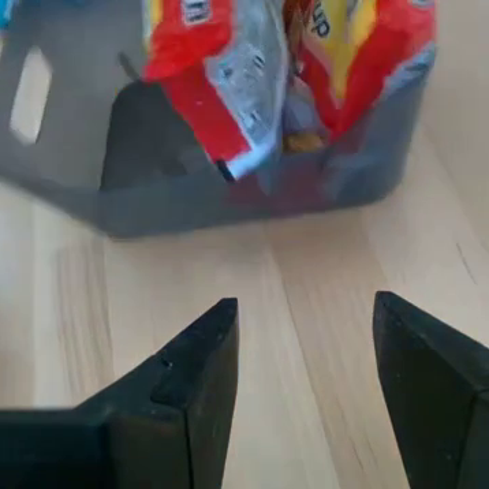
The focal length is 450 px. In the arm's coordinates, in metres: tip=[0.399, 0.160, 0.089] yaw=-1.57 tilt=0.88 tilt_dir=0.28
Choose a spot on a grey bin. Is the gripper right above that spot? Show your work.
Grey bin: at (115, 164)
Spot straight below the gripper: (351, 384)
Gap right in the picture ≈ -0.134 m
Gap up in the picture ≈ 0.140 m
Picture right, in the arm's axes = (cos(yaw), sin(yaw)) = (cos(-1.57), sin(-1.57)) = (0.001, -1.000)
Picture up, in the arm's axes = (-sin(yaw), cos(yaw)) = (1.000, 0.001)
Move = gap right · picture right + gap up · picture up = -0.134 · (0.001, -1.000) + 0.140 · (1.000, 0.001) = (0.140, 0.134) m
Goal = tip + move = (0.399, 0.160) + (0.140, 0.134) = (0.539, 0.294) m
Length of the move = √(0.140² + 0.134²) = 0.194 m
Lined up (within 0.02 m)? 0.194 ≥ 0.02, so no
